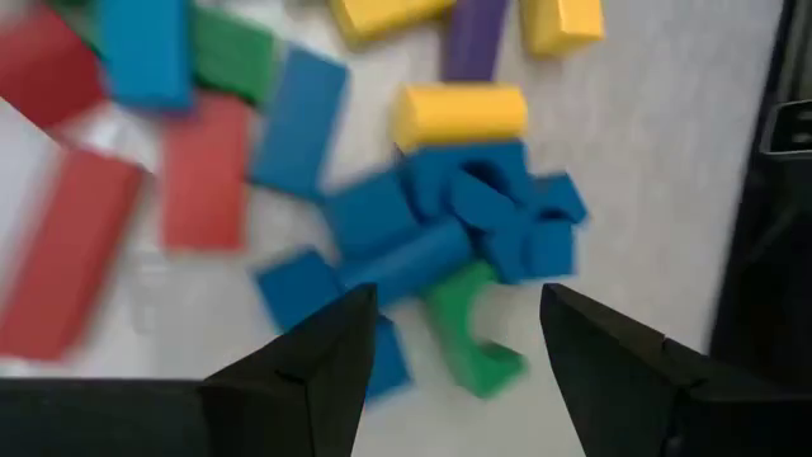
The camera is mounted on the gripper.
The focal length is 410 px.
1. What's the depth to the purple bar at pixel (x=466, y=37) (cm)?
19.4 cm.
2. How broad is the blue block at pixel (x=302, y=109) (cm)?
2.8 cm.
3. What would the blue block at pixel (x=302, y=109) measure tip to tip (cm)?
6.0 cm.
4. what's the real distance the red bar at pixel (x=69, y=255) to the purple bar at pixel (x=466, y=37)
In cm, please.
18.5 cm.
